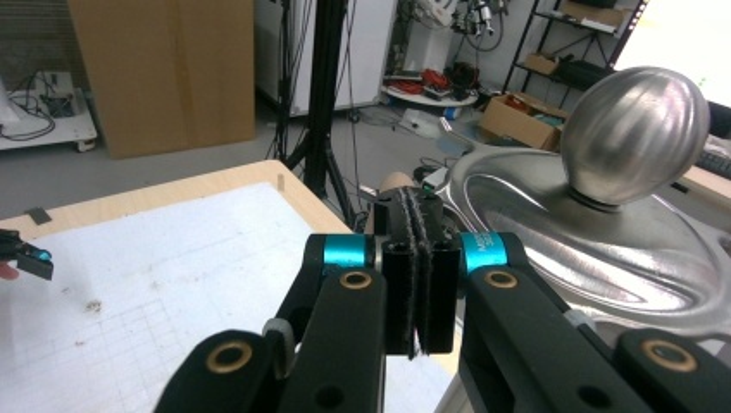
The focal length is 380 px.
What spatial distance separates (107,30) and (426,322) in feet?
6.42

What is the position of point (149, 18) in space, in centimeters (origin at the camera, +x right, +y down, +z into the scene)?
(-92.1, -79.8, 157.8)

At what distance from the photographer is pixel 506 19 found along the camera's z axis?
294.2cm

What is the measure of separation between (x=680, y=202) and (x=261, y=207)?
1.67m

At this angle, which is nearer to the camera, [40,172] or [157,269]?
[157,269]

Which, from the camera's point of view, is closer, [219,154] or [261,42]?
[219,154]

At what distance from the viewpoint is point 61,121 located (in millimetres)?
1835

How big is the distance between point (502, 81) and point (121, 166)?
109.88 inches

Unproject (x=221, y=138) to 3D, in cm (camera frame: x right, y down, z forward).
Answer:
(-79.6, -37.0, 206.1)

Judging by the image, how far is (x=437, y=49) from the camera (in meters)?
2.92

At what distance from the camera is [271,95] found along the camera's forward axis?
7.706 ft

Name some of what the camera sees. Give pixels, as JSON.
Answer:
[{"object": "knob", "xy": [631, 140]}]

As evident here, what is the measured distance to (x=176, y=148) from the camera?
77.13 inches

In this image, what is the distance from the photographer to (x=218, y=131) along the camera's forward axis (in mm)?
2027

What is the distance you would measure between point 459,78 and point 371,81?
0.97 m

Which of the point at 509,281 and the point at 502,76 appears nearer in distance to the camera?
the point at 509,281

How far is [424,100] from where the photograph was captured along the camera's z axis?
2776mm

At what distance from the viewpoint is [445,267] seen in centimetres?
7.9
